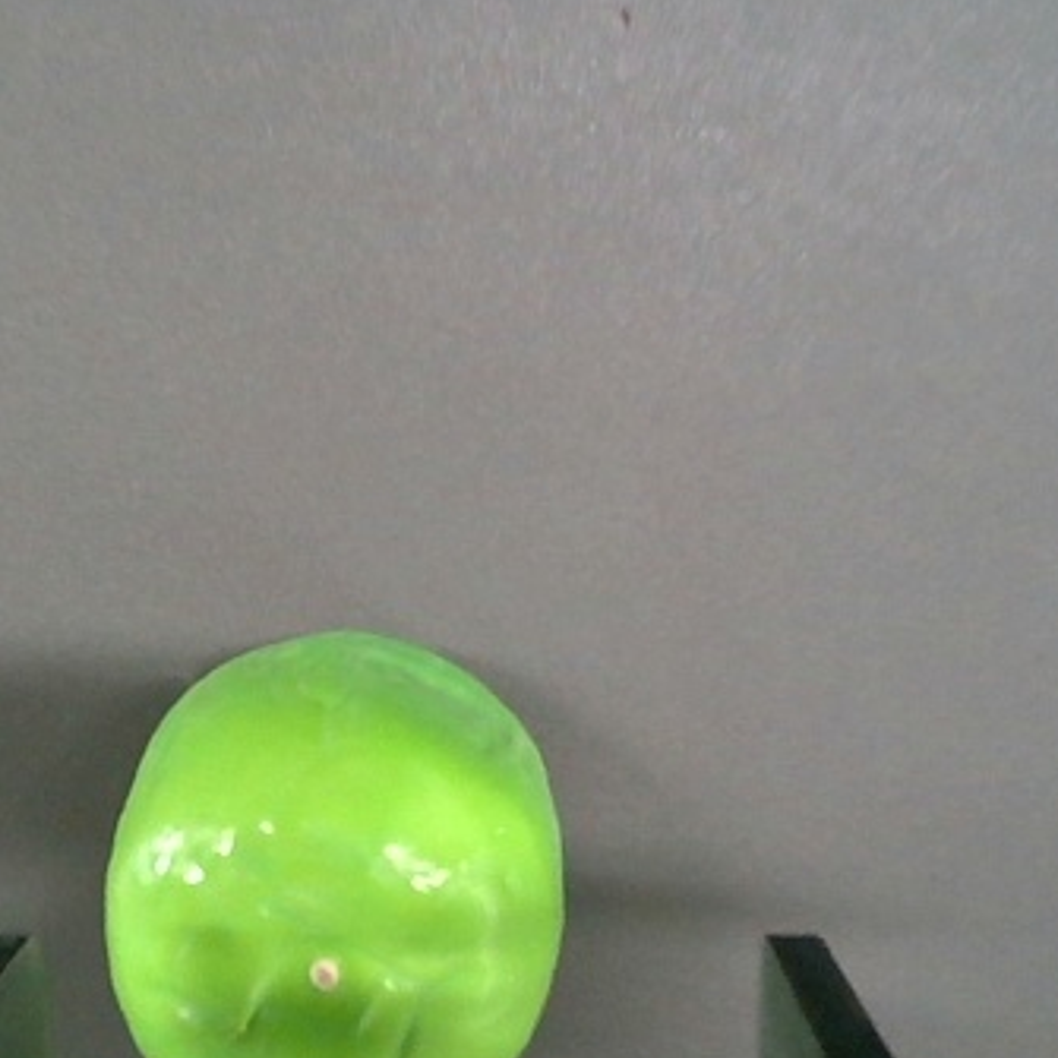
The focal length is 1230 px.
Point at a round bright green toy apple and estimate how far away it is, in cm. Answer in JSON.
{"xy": [333, 882], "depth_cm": 16.0}
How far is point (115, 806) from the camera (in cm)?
23.2
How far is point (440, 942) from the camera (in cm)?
16.1
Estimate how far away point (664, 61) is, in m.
0.22
